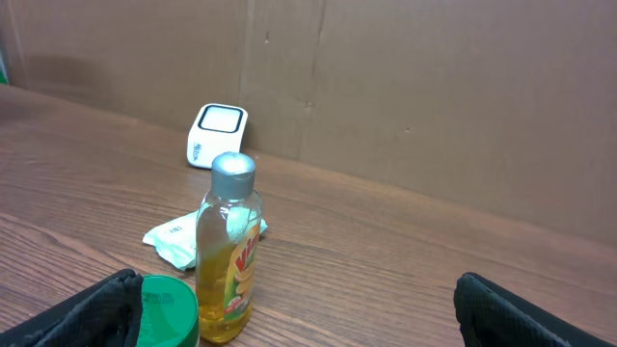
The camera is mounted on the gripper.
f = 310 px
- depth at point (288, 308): 12.4 in.
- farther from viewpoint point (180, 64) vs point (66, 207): Point (180, 64).
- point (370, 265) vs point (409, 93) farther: Point (409, 93).
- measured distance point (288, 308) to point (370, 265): 5.1 in.
